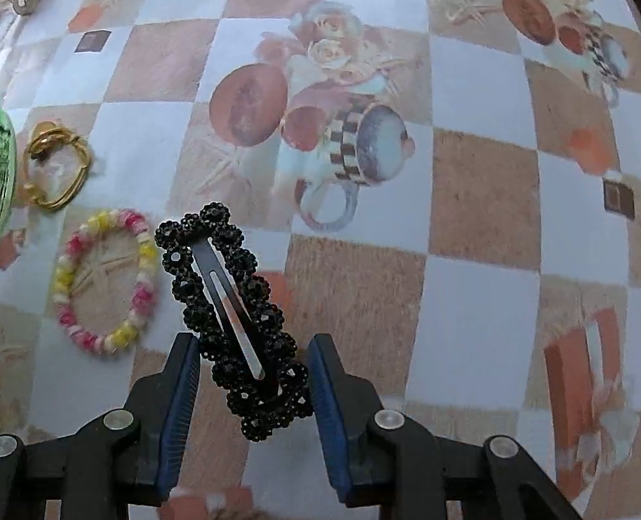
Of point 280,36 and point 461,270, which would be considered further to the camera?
point 280,36

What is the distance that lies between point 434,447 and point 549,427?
14.4 cm

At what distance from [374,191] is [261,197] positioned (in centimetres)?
5.5

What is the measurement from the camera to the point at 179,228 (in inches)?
5.10

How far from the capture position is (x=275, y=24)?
8.14 inches

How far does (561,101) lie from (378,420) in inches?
8.69

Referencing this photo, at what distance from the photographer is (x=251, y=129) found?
0.636 feet

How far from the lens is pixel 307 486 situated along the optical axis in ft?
0.53

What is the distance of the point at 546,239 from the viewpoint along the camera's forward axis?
180 mm

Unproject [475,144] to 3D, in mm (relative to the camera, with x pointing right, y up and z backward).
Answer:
(84, 59, -190)

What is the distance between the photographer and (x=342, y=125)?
193 millimetres

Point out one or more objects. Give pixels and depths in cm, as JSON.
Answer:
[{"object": "black beaded hair clip", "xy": [237, 317], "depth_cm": 12.4}]

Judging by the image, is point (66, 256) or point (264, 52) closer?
point (66, 256)

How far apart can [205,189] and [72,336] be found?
0.340ft

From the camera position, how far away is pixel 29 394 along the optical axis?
0.555 ft

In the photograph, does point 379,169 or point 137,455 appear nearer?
point 137,455

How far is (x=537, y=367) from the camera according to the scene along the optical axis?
16.9 centimetres

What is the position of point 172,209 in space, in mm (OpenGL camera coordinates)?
(-74, 25, -187)
